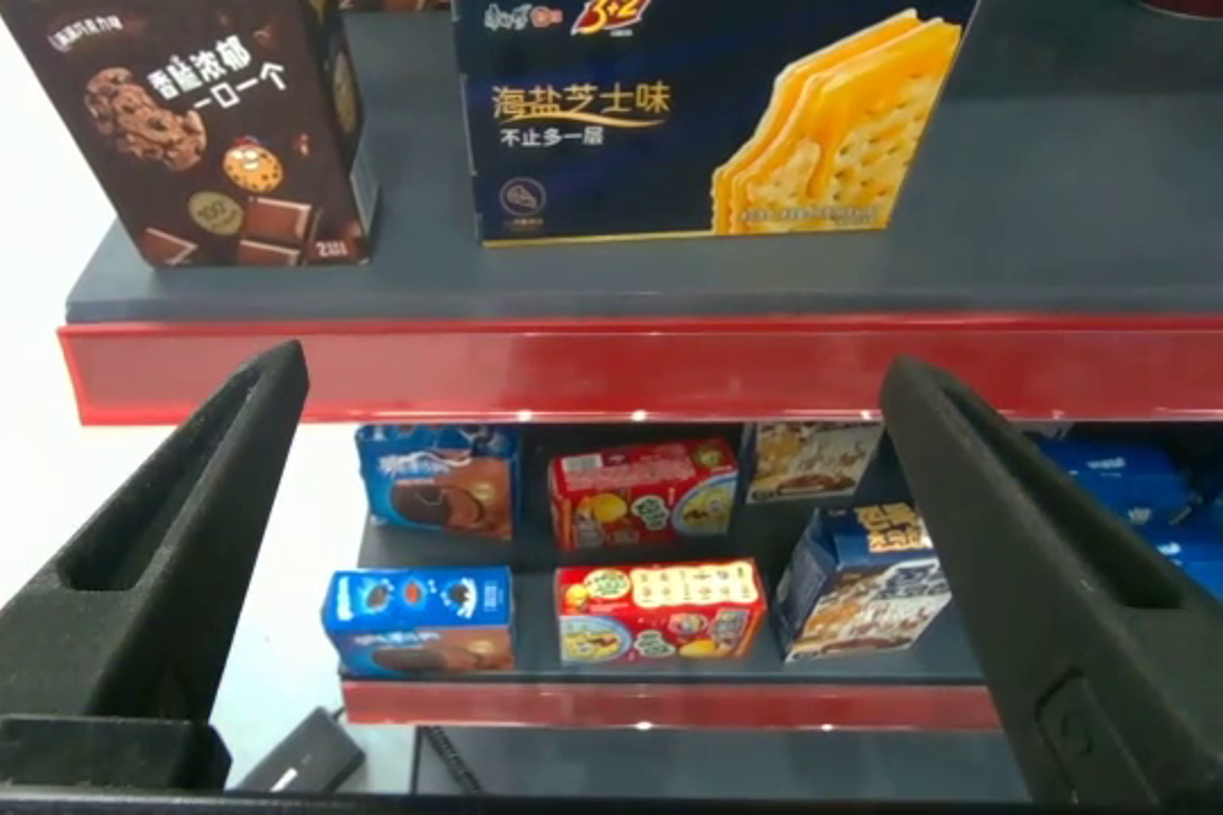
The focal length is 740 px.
| the blue cracker box located at (x=415, y=621) range from camera | 51 centimeters. |
| true length of the blue cracker box located at (x=415, y=621) | 13 centimeters. |
| depth at the brown cookie box located at (x=200, y=87) | 22 centimeters. |
